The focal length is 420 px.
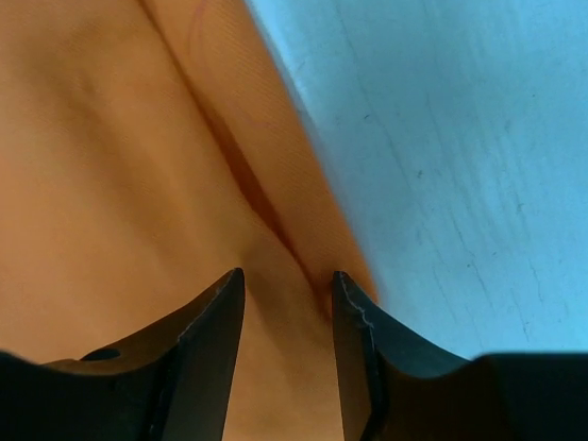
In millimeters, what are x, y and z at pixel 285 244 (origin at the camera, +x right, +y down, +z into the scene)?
(-3, 9, 151)

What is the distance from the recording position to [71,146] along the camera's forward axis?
149mm

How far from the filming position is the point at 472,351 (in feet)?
0.513

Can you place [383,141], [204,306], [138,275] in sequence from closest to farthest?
[204,306]
[383,141]
[138,275]

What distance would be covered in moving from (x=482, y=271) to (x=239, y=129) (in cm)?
9.5

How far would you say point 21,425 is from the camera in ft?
0.123

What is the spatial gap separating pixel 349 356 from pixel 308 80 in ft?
0.263

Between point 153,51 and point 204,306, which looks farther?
point 153,51

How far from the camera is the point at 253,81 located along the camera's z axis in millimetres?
129

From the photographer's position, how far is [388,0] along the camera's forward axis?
113mm

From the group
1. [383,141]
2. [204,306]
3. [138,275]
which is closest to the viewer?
[204,306]

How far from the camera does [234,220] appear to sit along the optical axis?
0.489 ft

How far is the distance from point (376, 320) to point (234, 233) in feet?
0.229

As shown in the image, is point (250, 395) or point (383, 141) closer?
point (383, 141)

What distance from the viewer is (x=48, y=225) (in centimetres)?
16.6

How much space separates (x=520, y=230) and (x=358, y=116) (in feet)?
0.208

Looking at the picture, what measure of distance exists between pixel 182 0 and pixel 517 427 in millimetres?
131

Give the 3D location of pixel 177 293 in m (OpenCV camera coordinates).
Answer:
(-0.048, 0.030, 0.170)

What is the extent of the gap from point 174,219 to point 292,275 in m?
0.048

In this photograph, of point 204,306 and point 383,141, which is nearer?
point 204,306

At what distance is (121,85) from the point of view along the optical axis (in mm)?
139

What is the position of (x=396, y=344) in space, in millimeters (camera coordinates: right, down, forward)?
(21, 25, 83)

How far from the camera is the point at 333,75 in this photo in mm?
124
